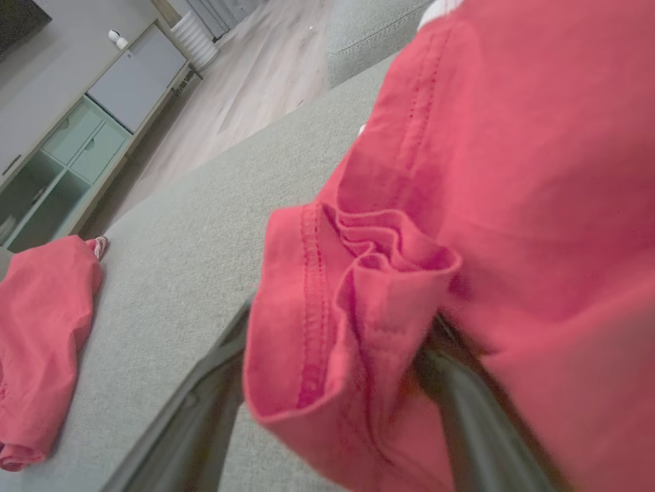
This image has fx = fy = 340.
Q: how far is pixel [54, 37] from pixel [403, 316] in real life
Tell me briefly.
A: It's about 3153 millimeters.
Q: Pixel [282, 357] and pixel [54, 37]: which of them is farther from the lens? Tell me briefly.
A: pixel [54, 37]
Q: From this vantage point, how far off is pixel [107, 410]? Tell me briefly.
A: Estimated at 197 millimeters.
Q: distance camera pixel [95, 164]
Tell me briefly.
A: I'd say 1940 millimeters.
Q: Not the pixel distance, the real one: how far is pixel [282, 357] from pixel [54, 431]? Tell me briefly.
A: Around 245 millimeters.
